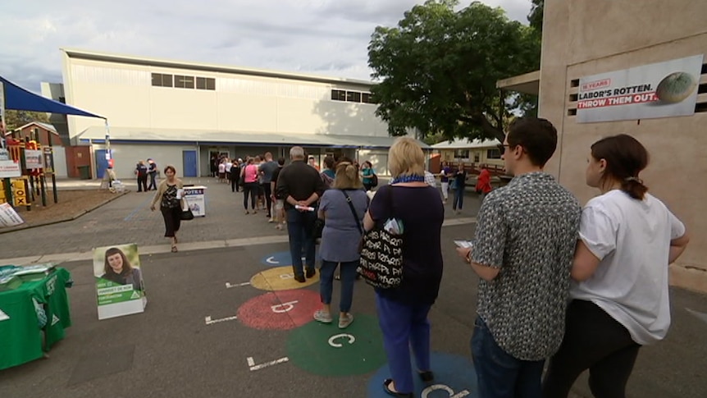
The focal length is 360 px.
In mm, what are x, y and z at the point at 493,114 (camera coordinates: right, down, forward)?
(7227, -4366, 18422)

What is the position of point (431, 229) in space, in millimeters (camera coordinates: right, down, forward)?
(501, 196, 2303)

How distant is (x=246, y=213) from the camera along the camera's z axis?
34.4 feet

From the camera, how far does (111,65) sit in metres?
24.8

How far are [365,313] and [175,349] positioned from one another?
1921mm

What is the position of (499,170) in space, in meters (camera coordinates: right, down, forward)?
(11.86, -2.33, 28.88)

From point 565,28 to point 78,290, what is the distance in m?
8.58

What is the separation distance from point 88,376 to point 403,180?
2934 millimetres

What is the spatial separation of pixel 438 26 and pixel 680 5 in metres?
12.0

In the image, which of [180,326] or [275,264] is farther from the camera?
[275,264]

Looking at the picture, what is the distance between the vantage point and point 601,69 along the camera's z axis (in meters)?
5.79

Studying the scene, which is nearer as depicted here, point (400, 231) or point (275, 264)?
point (400, 231)

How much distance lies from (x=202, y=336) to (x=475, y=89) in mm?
15718

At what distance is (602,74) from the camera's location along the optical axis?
5.77 meters

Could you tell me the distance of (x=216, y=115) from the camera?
2833 centimetres

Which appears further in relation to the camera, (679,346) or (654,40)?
(654,40)

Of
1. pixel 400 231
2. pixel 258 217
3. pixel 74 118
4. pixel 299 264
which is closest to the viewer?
pixel 400 231

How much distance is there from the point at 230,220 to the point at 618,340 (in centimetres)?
913

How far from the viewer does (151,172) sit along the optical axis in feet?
55.3

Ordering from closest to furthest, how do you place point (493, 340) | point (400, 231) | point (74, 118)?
point (493, 340) < point (400, 231) < point (74, 118)

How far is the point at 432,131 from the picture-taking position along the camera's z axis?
19.2 m

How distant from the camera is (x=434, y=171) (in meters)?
40.0

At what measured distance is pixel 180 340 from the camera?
3404 mm
